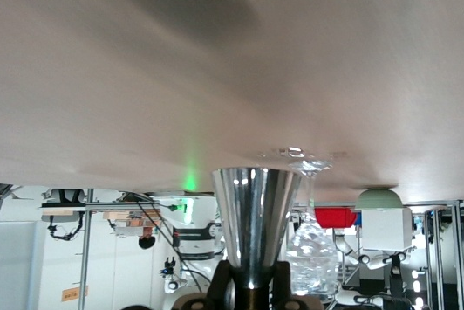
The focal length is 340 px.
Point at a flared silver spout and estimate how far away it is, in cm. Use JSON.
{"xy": [255, 196], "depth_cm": 13.3}
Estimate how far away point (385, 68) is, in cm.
18.6
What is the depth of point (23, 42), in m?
0.16
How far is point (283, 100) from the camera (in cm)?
23.7
